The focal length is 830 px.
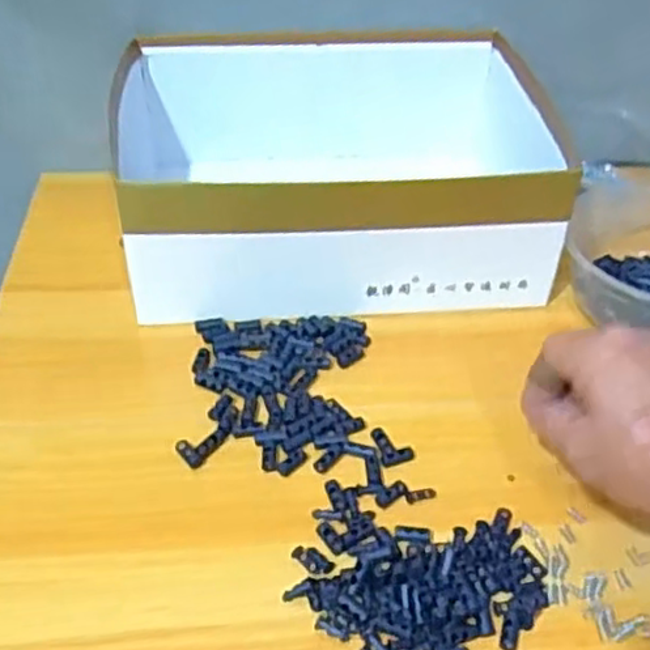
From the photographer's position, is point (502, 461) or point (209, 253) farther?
point (209, 253)

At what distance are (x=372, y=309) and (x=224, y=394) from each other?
0.12m

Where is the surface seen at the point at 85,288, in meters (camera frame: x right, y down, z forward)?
(-0.165, -0.025, 0.579)

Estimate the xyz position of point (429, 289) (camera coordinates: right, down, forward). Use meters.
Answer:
(0.071, -0.024, 0.564)

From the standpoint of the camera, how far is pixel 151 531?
17.10 inches

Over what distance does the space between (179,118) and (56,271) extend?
0.609ft

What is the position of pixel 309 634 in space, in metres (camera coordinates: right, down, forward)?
(-0.007, 0.145, 0.386)

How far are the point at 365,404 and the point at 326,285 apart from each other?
0.10m

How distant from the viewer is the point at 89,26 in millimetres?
644

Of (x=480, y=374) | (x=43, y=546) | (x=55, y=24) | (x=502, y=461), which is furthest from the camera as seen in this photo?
(x=55, y=24)

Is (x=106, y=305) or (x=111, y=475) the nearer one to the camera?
(x=111, y=475)

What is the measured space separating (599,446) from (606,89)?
427 millimetres

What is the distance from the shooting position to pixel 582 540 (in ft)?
1.41

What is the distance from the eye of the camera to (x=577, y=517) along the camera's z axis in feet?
1.44

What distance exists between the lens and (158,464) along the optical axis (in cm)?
46.7

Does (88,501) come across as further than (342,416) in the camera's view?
No

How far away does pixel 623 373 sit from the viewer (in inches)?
14.79

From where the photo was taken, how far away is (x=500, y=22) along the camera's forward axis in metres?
0.66

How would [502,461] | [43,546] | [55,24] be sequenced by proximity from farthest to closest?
[55,24], [502,461], [43,546]

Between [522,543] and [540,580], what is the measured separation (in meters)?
0.02

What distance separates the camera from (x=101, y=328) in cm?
55.2

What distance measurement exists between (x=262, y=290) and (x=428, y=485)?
0.589 ft

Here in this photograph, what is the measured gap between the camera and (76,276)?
23.08 inches
